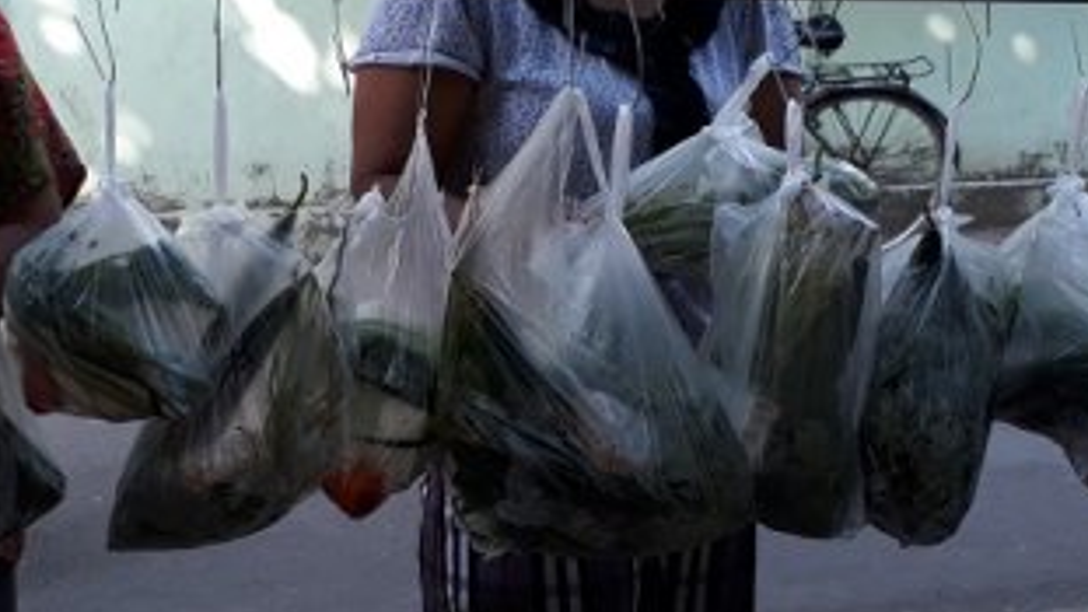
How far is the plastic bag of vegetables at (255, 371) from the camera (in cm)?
167.7
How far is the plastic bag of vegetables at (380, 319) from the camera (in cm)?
173.8
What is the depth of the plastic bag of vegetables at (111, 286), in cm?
162.9
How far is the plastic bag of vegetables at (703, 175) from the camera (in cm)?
185.1
